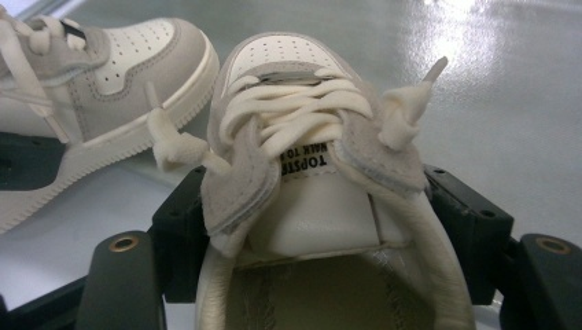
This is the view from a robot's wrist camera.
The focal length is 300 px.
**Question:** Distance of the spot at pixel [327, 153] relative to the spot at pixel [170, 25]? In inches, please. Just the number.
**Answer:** 5.3

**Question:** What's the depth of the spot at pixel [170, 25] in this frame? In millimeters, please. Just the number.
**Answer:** 160

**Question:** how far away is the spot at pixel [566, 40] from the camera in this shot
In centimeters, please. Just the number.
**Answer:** 20.8

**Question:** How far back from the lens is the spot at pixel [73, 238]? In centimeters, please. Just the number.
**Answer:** 15.8

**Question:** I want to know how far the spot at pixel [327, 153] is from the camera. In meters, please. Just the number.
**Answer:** 0.072

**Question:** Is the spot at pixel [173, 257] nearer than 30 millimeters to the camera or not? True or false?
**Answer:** False

